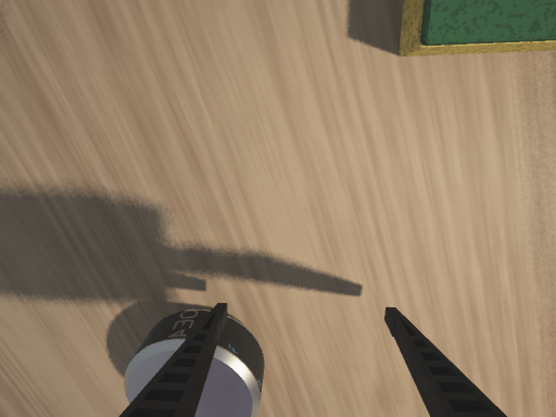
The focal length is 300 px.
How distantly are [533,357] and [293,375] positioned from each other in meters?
0.161

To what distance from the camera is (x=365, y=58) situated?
0.487ft

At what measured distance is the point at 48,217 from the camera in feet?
0.611

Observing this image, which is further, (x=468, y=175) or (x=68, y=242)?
(x=68, y=242)

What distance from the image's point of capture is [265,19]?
5.73 inches

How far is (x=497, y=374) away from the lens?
20.4cm

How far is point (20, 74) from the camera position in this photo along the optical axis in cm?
16.0

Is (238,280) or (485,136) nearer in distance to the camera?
(485,136)

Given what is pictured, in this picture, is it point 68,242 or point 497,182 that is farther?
point 68,242

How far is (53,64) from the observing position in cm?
15.8

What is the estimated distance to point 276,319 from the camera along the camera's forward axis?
0.201 meters

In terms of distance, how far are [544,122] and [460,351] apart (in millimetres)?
148

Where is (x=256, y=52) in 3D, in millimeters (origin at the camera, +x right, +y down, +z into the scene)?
(-11, -78, 150)

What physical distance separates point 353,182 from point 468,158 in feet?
0.202

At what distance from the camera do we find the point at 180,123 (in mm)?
163

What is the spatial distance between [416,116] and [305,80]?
0.199ft

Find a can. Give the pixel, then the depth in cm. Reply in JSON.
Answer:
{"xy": [226, 373], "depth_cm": 17.2}

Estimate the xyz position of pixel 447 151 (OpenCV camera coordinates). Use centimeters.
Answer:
(9.1, -3.1, 16.0)
